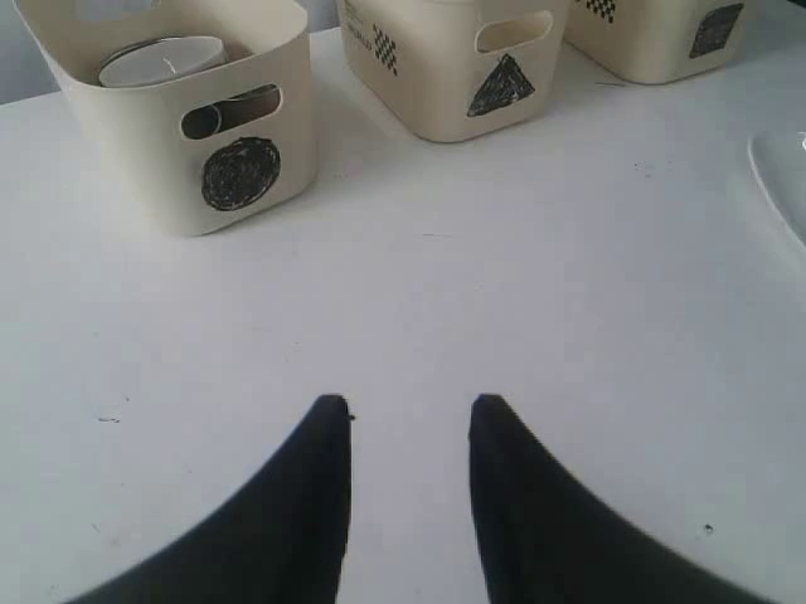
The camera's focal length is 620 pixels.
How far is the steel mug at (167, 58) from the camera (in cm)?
55.1
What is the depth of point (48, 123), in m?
0.64
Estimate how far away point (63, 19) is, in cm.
54.8
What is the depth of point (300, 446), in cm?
9.5
